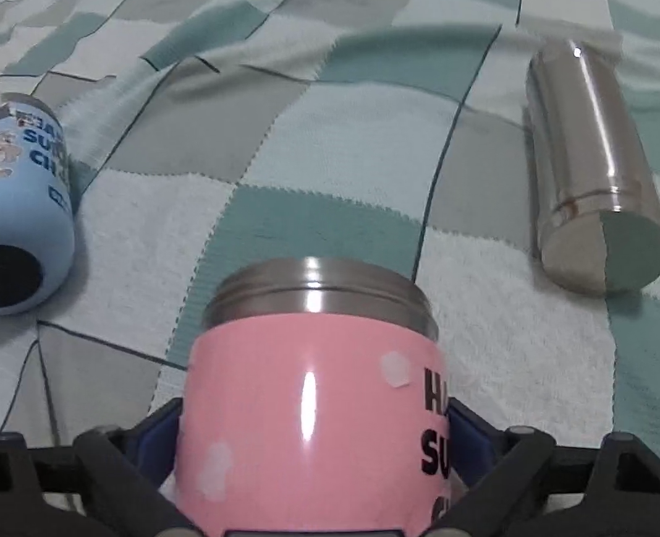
### How far is the steel cup at pixel (592, 166) from where the picture was taken? (Unit: centimeters) Roughly is fine. Use a full sentence.
In camera coordinates, the steel cup at pixel (592, 166) has a depth of 18 centimeters.

### How far does the camera sit from the pink cup at pixel (314, 408)? (Unit: centimeters) Roughly is fine. Use a full sentence.
Judging by eye, the pink cup at pixel (314, 408) is 9 centimeters from the camera.

### What's the spatial distance between the pink cup at pixel (314, 408) and pixel (69, 364)? (Unit: centimeters) Roughly is fine. Use a full sentence.
Measured in 3D, the distance from the pink cup at pixel (314, 408) to pixel (69, 364) is 16 centimeters.

### What's the z-distance of pixel (97, 122) from the camera? (Unit: centimeters) Roughly is fine. Use a full sentence.
The distance from the camera to pixel (97, 122) is 28 centimeters.

